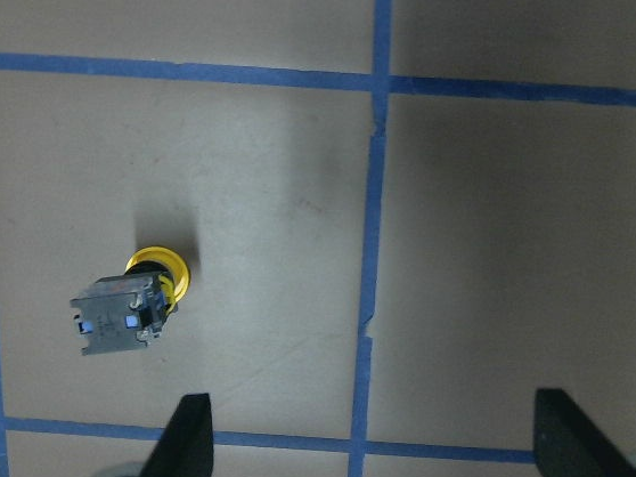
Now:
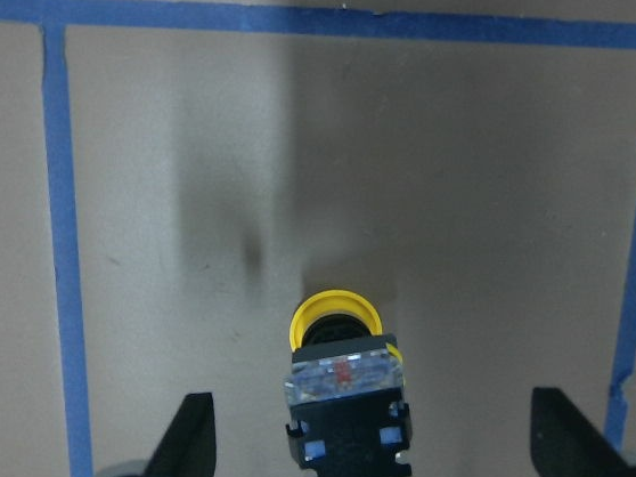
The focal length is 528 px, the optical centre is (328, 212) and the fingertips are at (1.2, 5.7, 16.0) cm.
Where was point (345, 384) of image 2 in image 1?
[110, 290]
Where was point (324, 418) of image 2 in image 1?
[90, 307]
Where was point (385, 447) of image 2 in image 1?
[130, 329]
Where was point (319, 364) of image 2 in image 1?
[108, 283]
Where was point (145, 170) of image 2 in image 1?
[30, 163]
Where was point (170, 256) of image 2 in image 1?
[48, 219]
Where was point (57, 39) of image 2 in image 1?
out of view
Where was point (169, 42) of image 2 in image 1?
[43, 81]
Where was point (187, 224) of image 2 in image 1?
[58, 198]
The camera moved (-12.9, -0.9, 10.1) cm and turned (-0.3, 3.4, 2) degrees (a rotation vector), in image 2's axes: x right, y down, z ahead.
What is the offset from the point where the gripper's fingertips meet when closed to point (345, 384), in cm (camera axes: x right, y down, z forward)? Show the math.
In image 1: (110, 290)
Lens distortion: small
Without the rotation = (110, 290) rotated by (0.3, -3.4, -2) degrees = (75, 298)
Disparity in x = 75 - 345 = -270 px
Pixels from centre = 75 - 328 = -253 px
Depth = (focal length × move right - pixels from centre × move ahead) / disparity = (528 × (-12.9) - (-253) × 10.1) / (-270) = (-6811.2 - (-2555.3)) / (-270) = -4255.9 / (-270) = 15.8 cm
Right of the camera = (x - centre x) × depth / focal length = (345 - 328) × 15.8 / 528 = 0.5 cm
Down from the camera = (y - centre y) × depth / focal length = (384 - 212) × 15.8 / 528 = 5.1 cm
From the fingertips = (right, down, depth) - fingertips = (0.5, 5.1, 15.8) - (1.2, 5.7, 16.0) = (-0.7, -0.6, -0.2) cm
Would the fingertips close on that exact spot? yes
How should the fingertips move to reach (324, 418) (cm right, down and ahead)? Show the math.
In image 1: (90, 307)
Lens distortion: small
Without the rotation = (90, 307) rotated by (0.3, -3.4, -2) degrees = (55, 316)
Disparity in x = 55 - 324 = -269 px
Pixels from centre = 55 - 328 = -273 px
Depth = (focal length × move right - pixels from centre × move ahead) / disparity = (528 × (-12.9) - (-273) × 10.1) / (-269) = (-6811.2 - (-2757.3)) / (-269) = -4053.9 / (-269) = 15.1 cm
Right of the camera = (x - centre x) × depth / focal length = (324 - 328) × 15.1 / 528 = -0.1 cm
Down from the camera = (y - centre y) × depth / focal length = (418 - 212) × 15.1 / 528 = 5.9 cm
From the fingertips = (right, down, depth) - fingertips = (-0.1, 5.9, 15.1) - (1.2, 5.7, 16.0) = (-1.3, 0.2, -0.9) cm
Would the fingertips close on that exact spot? yes
